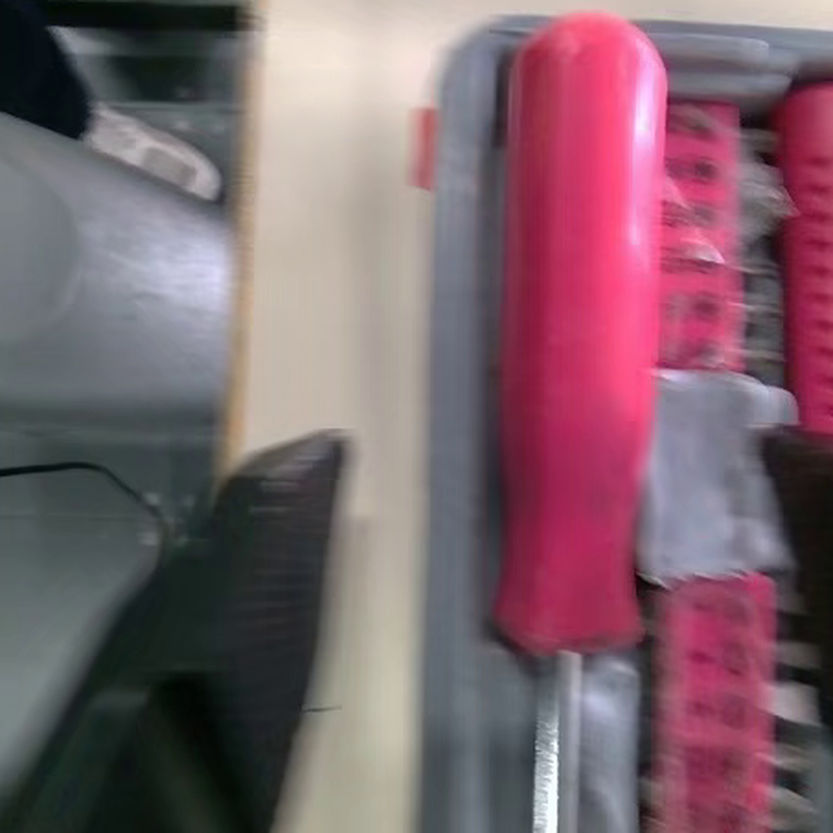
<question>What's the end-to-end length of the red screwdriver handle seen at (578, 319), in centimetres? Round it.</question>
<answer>approx. 10 cm</answer>
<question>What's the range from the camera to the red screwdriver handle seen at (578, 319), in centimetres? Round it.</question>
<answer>approx. 10 cm</answer>
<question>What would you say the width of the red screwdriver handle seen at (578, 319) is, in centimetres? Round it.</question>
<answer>approx. 2 cm</answer>
